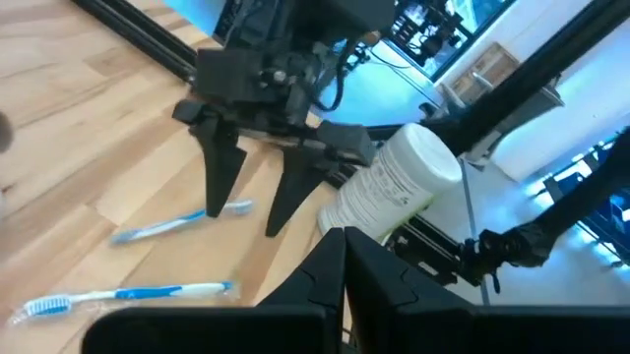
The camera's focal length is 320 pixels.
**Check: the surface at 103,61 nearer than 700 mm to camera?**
yes

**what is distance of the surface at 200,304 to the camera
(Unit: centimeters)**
about 35.1 cm

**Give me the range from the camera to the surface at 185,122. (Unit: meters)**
about 0.280 m

